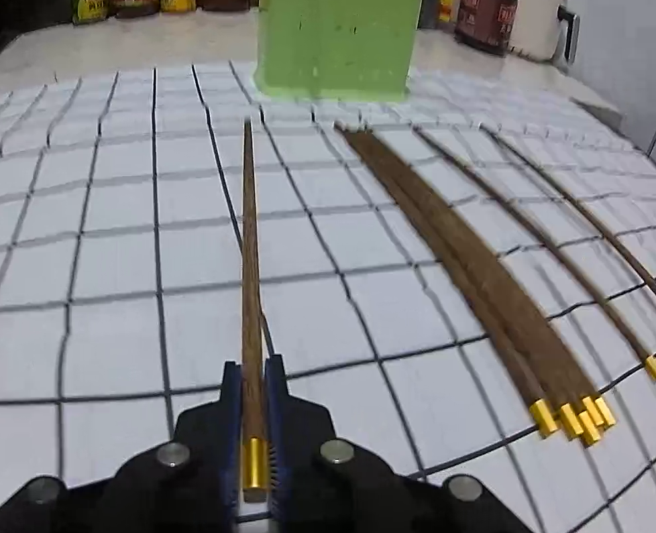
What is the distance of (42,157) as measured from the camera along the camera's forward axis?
8.79 inches

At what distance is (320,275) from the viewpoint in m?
0.188

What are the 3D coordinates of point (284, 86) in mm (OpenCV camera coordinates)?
(-33, -155, 333)

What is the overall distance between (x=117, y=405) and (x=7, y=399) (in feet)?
0.146

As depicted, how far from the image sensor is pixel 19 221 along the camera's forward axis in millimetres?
179

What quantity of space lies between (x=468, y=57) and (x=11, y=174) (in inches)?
27.22

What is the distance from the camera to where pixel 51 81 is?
0.348m

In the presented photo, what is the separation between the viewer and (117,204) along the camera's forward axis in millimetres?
202

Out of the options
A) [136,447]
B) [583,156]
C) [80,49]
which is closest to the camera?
[136,447]

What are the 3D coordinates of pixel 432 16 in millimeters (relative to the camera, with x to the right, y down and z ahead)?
(246, -524, 747)

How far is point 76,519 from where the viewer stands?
1.91 inches

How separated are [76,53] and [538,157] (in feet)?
1.877

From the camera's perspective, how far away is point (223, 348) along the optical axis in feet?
0.492

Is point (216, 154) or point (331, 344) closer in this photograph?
point (331, 344)

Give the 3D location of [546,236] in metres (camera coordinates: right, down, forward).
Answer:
(0.147, -0.020, 0.248)

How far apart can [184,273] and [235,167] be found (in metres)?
0.095

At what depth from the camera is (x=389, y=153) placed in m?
0.284

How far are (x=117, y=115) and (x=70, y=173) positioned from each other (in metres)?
0.085

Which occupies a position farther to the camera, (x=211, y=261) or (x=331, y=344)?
(x=211, y=261)

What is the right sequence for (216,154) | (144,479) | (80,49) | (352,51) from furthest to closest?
1. (80,49)
2. (352,51)
3. (216,154)
4. (144,479)

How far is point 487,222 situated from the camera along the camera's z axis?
0.245 m

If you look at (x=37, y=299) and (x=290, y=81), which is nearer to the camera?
(x=37, y=299)

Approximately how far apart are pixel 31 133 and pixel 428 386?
0.316 meters
